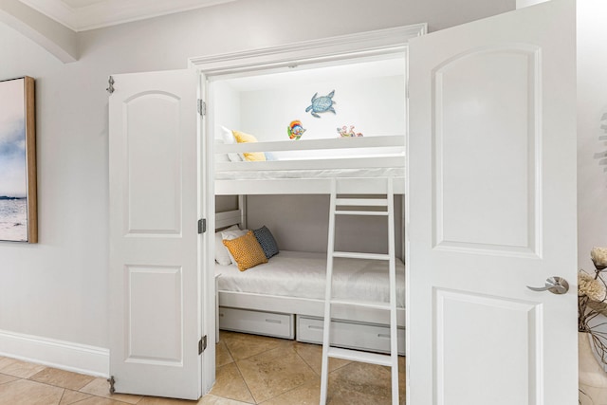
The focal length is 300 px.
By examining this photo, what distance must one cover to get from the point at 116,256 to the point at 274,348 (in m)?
1.49

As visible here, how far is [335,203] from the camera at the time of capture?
2172 millimetres

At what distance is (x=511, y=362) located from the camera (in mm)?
1336

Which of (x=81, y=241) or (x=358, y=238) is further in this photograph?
(x=358, y=238)

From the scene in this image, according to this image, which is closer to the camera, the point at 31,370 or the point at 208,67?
the point at 208,67

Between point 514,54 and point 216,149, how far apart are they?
2.20 metres

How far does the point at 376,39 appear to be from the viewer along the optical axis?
1649 millimetres

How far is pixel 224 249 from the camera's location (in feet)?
10.8

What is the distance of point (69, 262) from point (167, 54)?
1728 millimetres

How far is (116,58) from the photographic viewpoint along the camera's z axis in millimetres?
2160

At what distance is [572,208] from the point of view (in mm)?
1232

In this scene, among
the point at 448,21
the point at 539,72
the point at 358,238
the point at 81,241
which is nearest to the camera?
the point at 539,72

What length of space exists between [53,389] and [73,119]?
1928mm

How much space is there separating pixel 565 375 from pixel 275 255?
2.82 meters

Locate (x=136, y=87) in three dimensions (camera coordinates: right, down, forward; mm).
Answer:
(-1086, -744, 1963)

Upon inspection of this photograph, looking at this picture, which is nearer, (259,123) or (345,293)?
(345,293)

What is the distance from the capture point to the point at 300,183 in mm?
2672

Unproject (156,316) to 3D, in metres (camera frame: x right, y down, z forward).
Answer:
(-0.96, 0.74, 1.96)

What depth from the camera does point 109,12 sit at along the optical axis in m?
2.10

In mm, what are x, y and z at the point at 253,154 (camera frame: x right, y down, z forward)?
(-528, -512, 3207)

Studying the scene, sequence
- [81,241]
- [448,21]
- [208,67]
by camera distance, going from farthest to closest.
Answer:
1. [81,241]
2. [208,67]
3. [448,21]

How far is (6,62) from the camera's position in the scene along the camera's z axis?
2.48m

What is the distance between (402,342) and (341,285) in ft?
2.11
